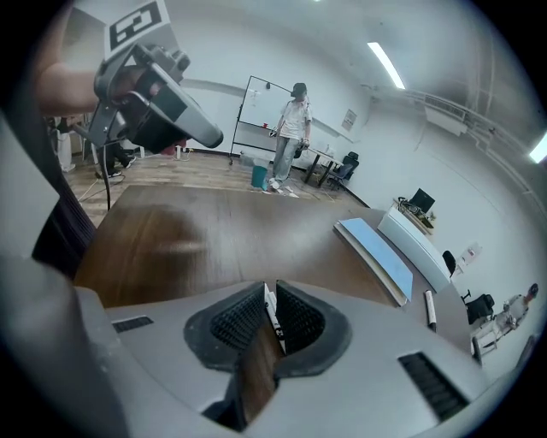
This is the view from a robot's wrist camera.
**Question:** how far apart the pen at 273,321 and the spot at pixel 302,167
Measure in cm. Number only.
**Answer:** 398.6

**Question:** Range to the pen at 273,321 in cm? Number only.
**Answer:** 10.3

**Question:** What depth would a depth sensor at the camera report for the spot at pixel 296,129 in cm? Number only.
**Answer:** 175.3

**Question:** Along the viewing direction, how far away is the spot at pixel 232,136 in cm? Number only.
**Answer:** 245.1

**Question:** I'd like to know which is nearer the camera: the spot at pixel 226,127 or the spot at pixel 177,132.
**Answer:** spot at pixel 177,132

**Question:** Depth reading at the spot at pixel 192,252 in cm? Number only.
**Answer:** 13.1

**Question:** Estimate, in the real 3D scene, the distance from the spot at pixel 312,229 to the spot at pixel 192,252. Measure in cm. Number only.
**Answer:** 20.0

